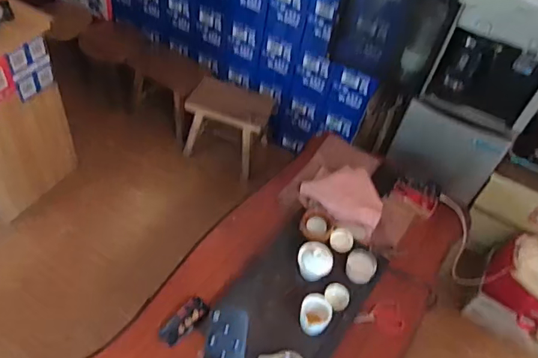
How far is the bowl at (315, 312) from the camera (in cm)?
113.9
